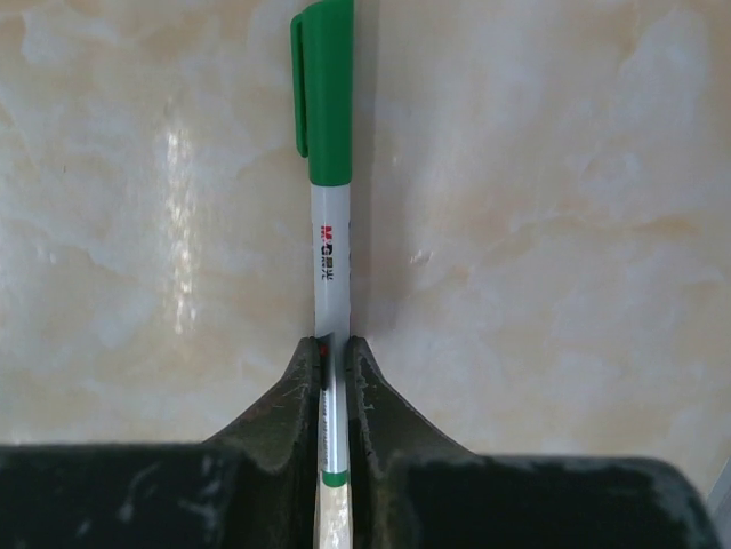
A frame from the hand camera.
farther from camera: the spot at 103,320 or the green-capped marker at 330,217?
the spot at 103,320
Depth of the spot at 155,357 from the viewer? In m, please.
0.151 m
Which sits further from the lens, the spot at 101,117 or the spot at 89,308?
the spot at 89,308
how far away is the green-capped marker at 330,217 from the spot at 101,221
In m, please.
0.065 m
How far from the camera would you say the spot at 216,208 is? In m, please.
0.134 m
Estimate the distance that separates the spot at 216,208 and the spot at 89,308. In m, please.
0.050 m
